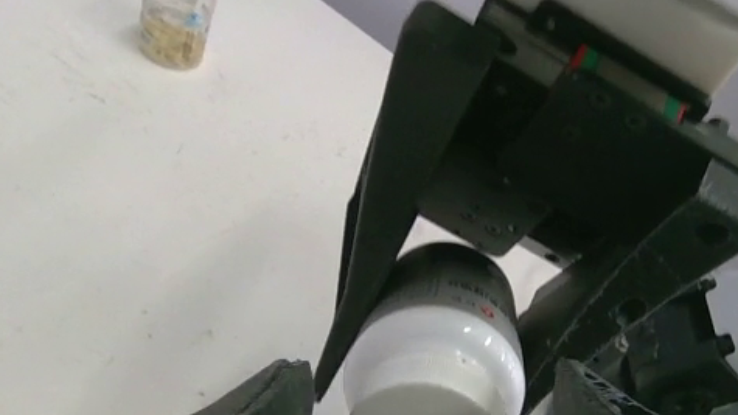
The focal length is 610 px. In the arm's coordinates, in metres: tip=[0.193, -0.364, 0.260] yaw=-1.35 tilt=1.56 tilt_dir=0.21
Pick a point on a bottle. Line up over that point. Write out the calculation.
Bottle: pixel (434, 378)
Where the gripper would land: (429, 371)
Error right in the image: about -0.002 m
Error up in the image: about -0.005 m
Image right, in the arm's axes = (cos(yaw), sin(yaw)) = (cos(-1.35), sin(-1.35)) = (0.219, -0.976)
Image up, in the arm's axes = (-sin(yaw), cos(yaw)) = (0.976, 0.219)
Move = error right * image right + error up * image up = -0.002 * (0.219, -0.976) + (-0.005) * (0.976, 0.219) = (-0.005, 0.001) m
Target = tip + move = (0.193, -0.364) + (-0.005, 0.001) = (0.188, -0.363) m
Distance to move = sqrt((-0.005)^2 + 0.001^2) = 0.005 m
Lined up already (within 0.02 m)? 0.005 < 0.02, so yes
